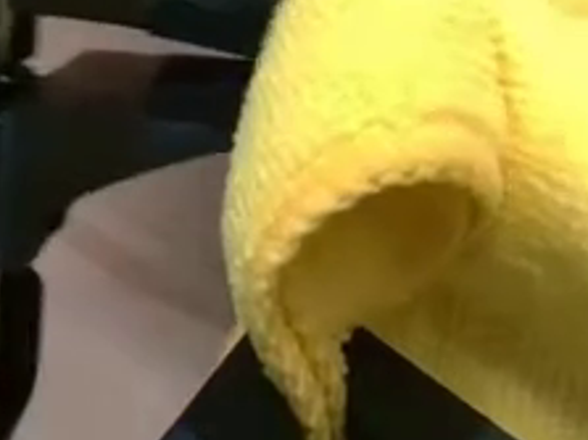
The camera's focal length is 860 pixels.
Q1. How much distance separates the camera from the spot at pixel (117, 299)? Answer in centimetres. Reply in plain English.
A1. I'd say 24.0 cm.

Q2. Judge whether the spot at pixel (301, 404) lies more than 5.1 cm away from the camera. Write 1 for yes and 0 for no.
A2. 1

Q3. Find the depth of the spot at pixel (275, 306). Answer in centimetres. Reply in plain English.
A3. The depth is 8.7 cm.

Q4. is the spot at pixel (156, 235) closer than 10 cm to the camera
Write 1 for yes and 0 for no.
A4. 0

